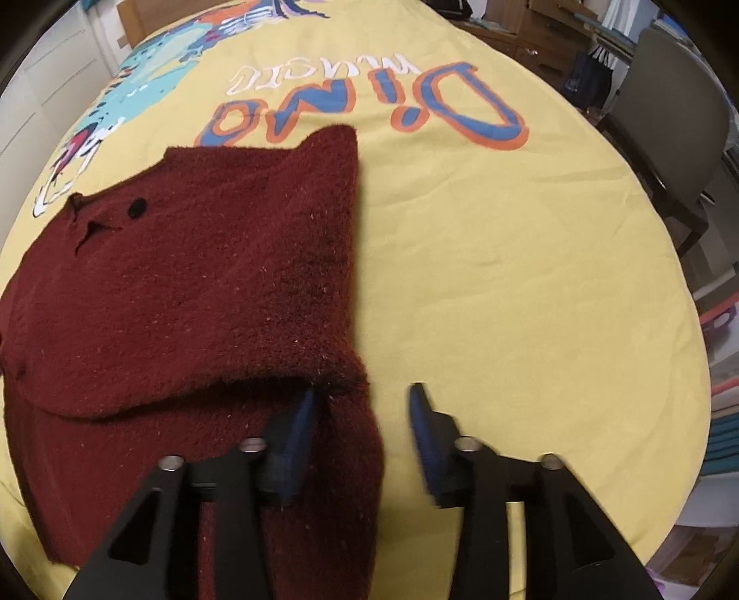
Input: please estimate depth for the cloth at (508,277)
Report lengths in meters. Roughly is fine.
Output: About 0.16 m
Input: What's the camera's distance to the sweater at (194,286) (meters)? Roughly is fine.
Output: About 0.15 m
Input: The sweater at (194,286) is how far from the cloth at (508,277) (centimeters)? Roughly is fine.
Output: About 19 cm
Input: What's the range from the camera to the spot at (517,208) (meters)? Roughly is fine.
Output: About 0.18 m
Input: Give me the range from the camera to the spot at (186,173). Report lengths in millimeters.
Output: About 192 mm
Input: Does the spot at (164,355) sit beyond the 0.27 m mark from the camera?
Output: No
